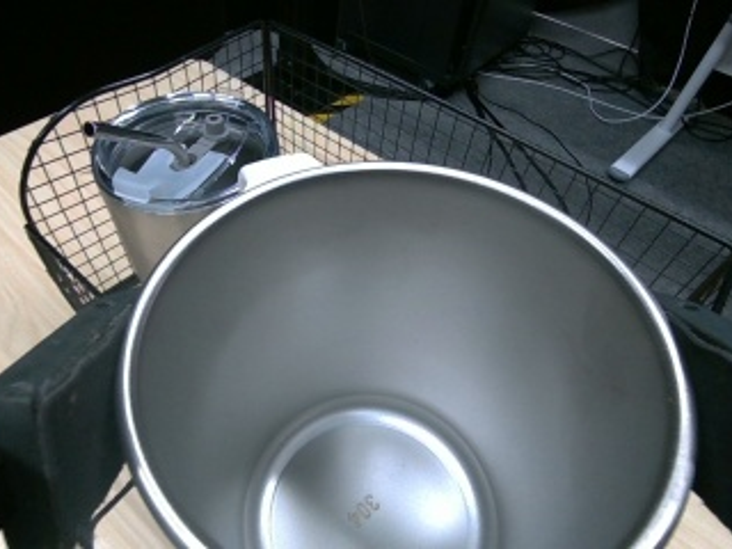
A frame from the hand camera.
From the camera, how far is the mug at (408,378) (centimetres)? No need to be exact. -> 11 cm.
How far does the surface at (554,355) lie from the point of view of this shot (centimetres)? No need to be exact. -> 9 cm.
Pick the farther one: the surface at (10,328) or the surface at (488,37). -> The surface at (488,37).
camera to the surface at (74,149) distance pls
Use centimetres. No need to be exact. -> 48 cm.
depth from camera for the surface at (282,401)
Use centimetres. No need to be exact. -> 10 cm.
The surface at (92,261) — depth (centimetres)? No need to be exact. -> 40 cm.
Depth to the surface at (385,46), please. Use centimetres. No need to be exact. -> 175 cm.
